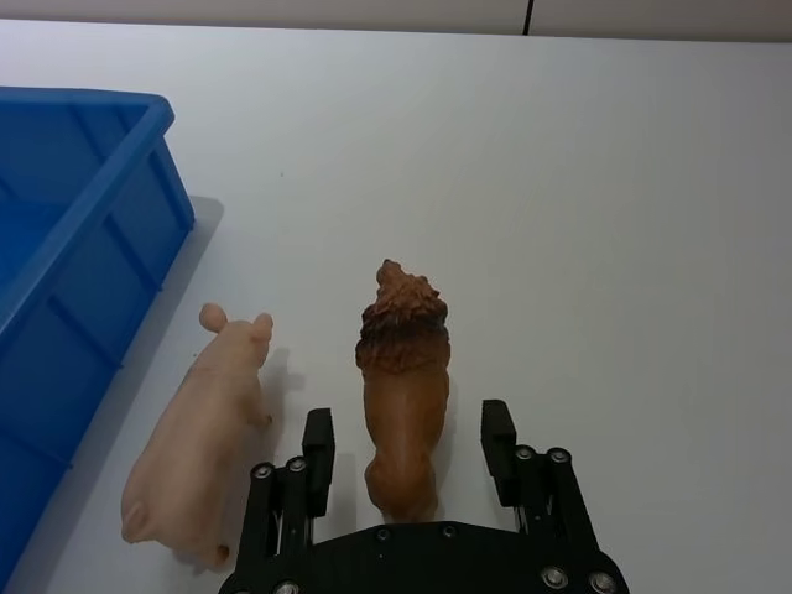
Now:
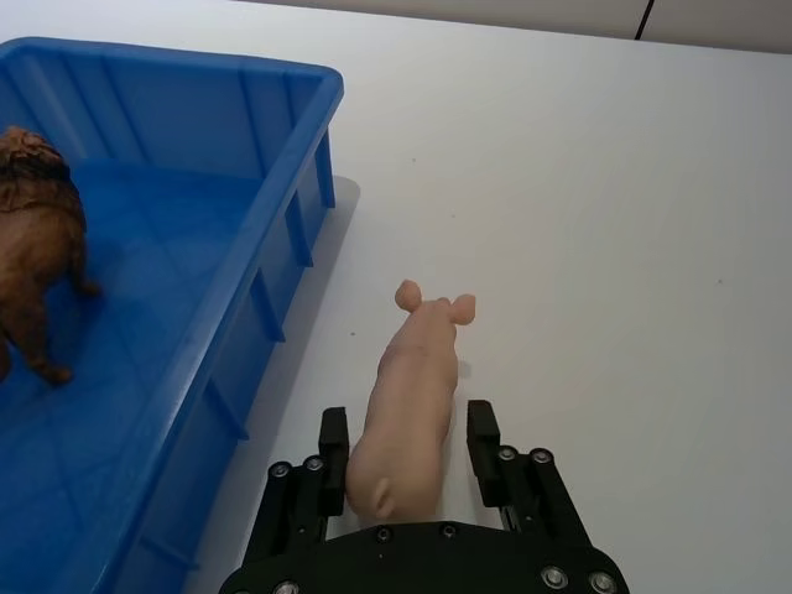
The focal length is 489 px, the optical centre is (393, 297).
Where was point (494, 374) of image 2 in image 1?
[327, 385]
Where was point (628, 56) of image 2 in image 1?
[511, 52]
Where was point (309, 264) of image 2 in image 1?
[159, 288]
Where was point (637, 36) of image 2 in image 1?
[525, 31]
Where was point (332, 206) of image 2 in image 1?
[190, 228]
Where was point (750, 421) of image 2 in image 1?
[573, 412]
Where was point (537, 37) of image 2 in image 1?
[425, 40]
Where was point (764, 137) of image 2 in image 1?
[631, 126]
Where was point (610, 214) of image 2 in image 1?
[469, 214]
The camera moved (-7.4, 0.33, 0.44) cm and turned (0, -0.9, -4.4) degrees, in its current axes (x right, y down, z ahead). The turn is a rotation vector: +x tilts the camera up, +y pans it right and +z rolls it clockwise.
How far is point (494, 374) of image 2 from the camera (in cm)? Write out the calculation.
Match in image 1: (327, 385)
Lens distortion: small
With the camera's turn undone = (327, 385) rotated by (0, 0.9, 4.4) degrees = (328, 380)
Parallax in x = 328 - 494 = -166 px
Pixels from centre = 328 - 393 = -65 px
Depth = (focal length * move right - pixels from centre * move ahead) / parallax = (489 * (-7.4) - (-65) * 0.44) / (-166) = (-3618.6 - (-28.6)) / (-166) = -3590 / (-166) = 21.6 cm
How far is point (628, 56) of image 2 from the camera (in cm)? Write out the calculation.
Match in image 1: (511, 52)
Lens distortion: small
With the camera's turn undone = (511, 52) rotated by (0, 0.9, 4.4) degrees = (538, 61)
Parallax in x = 538 - 628 = -90 px
Pixels from centre = 538 - 393 = 145 px
Depth = (focal length * move right - pixels from centre * move ahead) / parallax = (489 * (-7.4) - 145 * 0.44) / (-90) = (-3618.6 - 63.8) / (-90) = -3682.4 / (-90) = 40.9 cm
